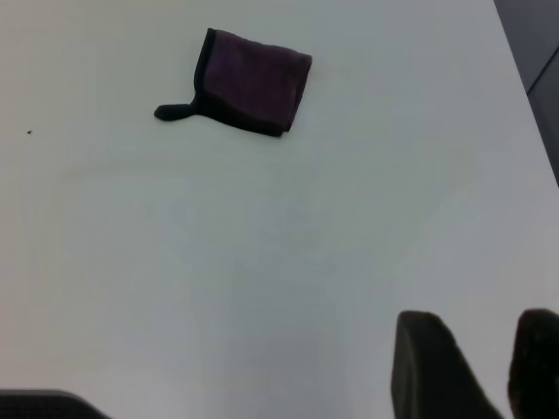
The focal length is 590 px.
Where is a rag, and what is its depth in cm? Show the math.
Position in the image: (254, 81)
Endpoints: (223, 123), (246, 39)
Span in the image = sqrt((246 - 223)**2 + (123 - 39)**2) = 87 px
Real span ~ 9.2 cm
Depth = focal length * real span / span in the image = 590 * 9.2 / 87 = 62.4 cm
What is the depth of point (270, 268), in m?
0.525
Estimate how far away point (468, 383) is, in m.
0.096
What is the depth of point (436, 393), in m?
0.092
